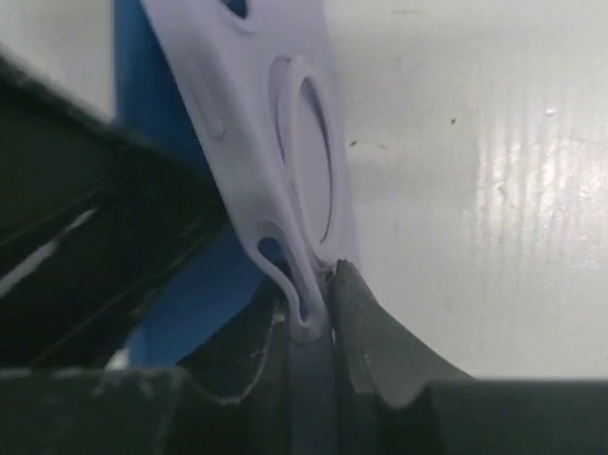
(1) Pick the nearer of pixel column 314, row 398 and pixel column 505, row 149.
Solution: Pixel column 314, row 398.
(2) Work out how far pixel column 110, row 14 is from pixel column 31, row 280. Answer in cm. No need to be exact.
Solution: Approx. 12 centimetres.
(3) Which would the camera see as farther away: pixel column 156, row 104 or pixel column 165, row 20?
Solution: Pixel column 156, row 104.
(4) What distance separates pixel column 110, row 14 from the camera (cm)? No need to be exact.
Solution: Approx. 18 centimetres.
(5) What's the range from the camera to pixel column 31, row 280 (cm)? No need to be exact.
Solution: Approx. 9 centimetres.
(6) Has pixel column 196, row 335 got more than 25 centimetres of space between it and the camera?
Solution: No.
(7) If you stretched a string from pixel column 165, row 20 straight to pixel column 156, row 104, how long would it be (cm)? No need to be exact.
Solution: Approx. 3 centimetres.
